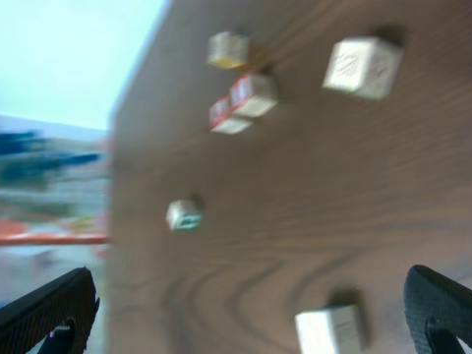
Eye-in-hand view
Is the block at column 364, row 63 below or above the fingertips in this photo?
The block at column 364, row 63 appears above the fingertips in the photo.
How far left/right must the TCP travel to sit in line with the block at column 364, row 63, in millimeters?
It comes to 72 mm to the right.
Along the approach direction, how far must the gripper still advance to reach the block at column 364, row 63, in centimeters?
I'd say 13.3 cm.
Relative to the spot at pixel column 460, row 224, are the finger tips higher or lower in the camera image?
In the camera image, the finger tips appear lower than the spot at pixel column 460, row 224.
